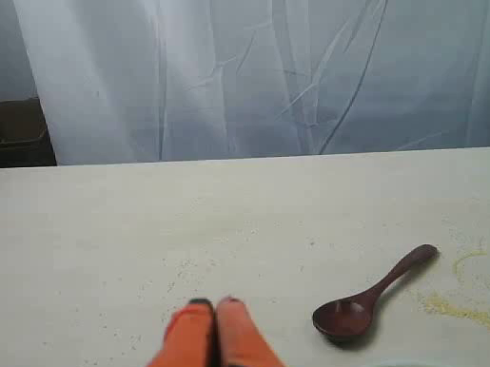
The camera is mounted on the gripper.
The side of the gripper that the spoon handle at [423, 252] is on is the right.
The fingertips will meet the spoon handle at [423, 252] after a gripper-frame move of 199 mm to the right, 125 mm down and 303 mm forward.
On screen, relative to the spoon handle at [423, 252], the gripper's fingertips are lower.
